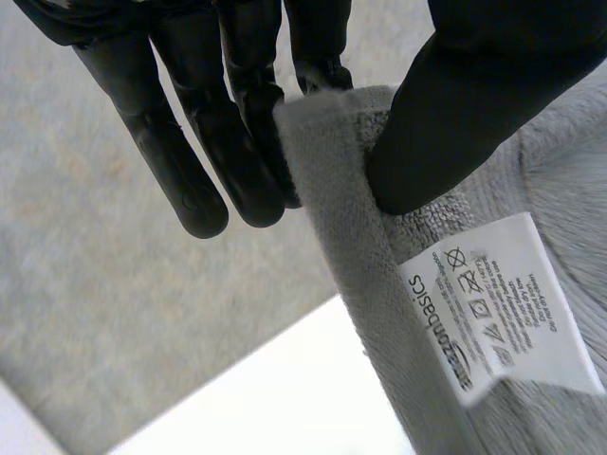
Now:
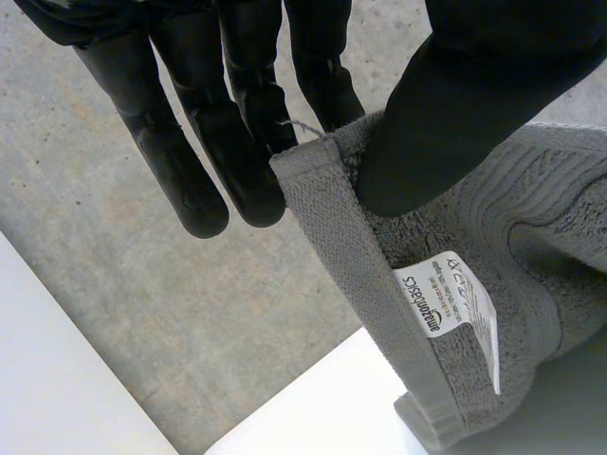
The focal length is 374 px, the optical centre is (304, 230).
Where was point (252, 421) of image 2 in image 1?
[155, 428]
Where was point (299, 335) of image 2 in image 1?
[210, 344]
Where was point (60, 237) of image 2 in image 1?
out of view
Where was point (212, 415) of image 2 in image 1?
[113, 421]
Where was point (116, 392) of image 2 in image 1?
[2, 403]
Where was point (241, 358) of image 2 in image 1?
[148, 366]
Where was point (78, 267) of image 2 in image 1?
out of view
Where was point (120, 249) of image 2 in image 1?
[21, 248]
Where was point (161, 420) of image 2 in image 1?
[55, 427]
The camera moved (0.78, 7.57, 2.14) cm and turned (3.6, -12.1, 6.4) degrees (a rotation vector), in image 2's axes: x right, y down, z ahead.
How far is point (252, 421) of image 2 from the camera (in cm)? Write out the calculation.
In image 1: (155, 428)
Lens distortion: small
Corrected for the turn = (155, 428) rotated by (-3.6, 12.1, -6.4) degrees = (260, 458)
Disparity in y = 458 - 421 = 37 px
Pixels from centre = 458 - 230 = 228 px
Depth = (focal length * move down - pixels from centre * move ahead) / disparity = (374 * 7.57 - 228 * 2.14) / 37 = (2831.18 - 487.92) / 37 = 2343.26 / 37 = 63.3 cm
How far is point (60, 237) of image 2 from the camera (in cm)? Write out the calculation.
In image 1: out of view, so can't triangulate
Estimated depth ~ 61.9 cm
